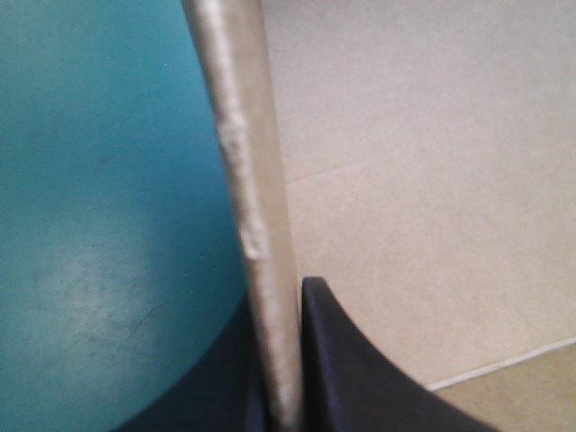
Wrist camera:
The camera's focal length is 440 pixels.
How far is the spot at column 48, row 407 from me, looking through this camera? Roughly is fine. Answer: 251 mm
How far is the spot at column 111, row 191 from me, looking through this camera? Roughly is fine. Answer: 251 mm
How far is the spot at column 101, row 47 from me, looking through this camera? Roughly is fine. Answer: 250 mm
